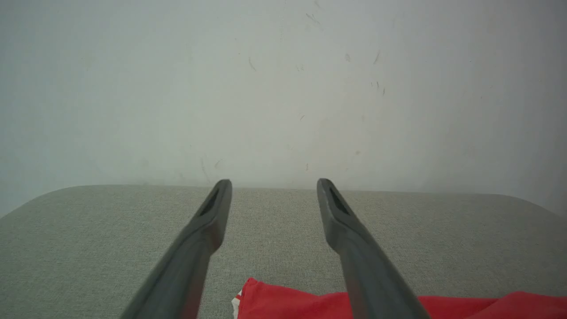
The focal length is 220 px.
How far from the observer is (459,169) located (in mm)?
583

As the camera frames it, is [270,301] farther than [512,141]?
No

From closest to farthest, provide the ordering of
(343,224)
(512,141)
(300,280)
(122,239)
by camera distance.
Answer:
(343,224)
(300,280)
(122,239)
(512,141)

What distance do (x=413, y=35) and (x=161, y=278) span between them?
0.561 m

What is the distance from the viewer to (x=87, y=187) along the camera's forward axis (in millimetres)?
408

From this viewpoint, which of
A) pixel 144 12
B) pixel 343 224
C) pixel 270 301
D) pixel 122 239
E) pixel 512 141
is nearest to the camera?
pixel 343 224

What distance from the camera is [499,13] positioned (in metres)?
0.428

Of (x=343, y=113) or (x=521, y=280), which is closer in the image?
(x=521, y=280)

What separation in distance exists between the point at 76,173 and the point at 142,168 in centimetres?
17.5

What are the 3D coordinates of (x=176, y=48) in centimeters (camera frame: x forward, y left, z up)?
(43.2, 21.3, 21.1)

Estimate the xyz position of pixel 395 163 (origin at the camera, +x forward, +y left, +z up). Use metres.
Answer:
(0.567, -0.296, -0.026)

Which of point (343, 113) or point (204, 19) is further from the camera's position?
point (343, 113)

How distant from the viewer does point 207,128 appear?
19.92 inches

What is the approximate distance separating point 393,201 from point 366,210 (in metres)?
0.066

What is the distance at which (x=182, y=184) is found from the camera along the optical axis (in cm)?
56.7

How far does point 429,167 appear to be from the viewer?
578 millimetres

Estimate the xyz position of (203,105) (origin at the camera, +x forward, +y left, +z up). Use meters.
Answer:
(0.482, 0.175, 0.107)

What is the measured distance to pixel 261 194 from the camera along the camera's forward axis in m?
0.400

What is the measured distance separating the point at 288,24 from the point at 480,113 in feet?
1.669

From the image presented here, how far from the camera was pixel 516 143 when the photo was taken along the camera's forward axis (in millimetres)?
557

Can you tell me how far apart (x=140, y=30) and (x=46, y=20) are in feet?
0.622

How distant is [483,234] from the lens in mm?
307

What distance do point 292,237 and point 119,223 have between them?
0.248 m
